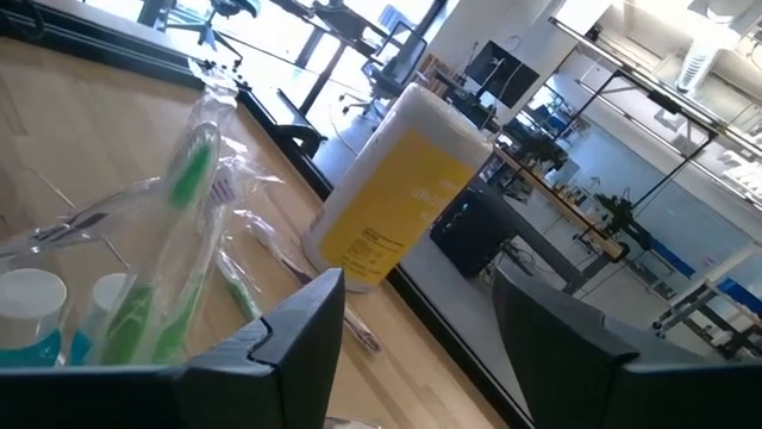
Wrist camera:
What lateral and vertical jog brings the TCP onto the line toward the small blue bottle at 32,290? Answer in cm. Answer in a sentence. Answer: The in-plane displacement between the gripper axis and the small blue bottle at 32,290 amounts to 14.1 cm left and 2.0 cm down.
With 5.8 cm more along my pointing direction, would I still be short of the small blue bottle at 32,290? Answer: No.
